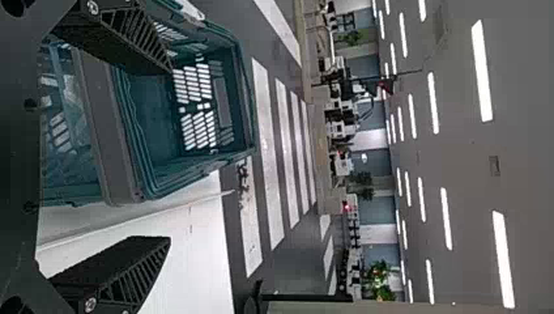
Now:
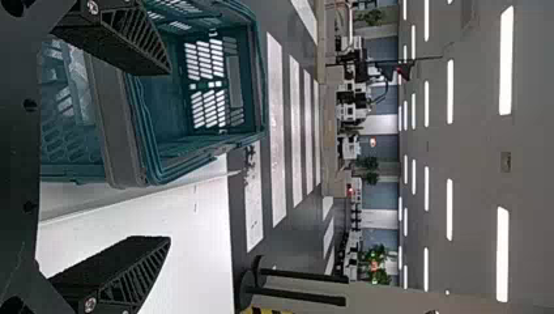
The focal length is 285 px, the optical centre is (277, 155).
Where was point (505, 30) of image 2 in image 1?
[476, 41]
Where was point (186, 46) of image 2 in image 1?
[174, 72]
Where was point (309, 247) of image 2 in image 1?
[309, 269]
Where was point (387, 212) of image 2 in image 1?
[385, 227]
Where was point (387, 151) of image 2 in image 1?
[379, 165]
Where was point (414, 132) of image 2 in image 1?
[404, 145]
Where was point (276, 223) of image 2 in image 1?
[274, 245]
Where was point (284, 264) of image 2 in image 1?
[285, 289]
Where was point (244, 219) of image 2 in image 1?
[242, 243]
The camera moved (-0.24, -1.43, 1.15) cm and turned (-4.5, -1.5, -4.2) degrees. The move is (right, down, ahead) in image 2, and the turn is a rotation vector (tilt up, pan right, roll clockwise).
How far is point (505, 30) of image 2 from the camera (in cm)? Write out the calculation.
Match in image 1: (476, 41)
Lens distortion: small
Without the rotation = (476, 41) rotated by (4.5, 1.5, 4.2) degrees = (504, 28)
Parallax in y = 28 − 30 = -2 px, too small to triangulate
Depth ≈ 338.0 cm
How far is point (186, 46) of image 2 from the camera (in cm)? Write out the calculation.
Match in image 1: (174, 72)
Lens distortion: small
Without the rotation = (174, 72) rotated by (4.5, 1.5, 4.2) degrees = (187, 41)
Parallax in y = 41 − 46 = -5 px, too small to triangulate
Depth ≈ 50.9 cm
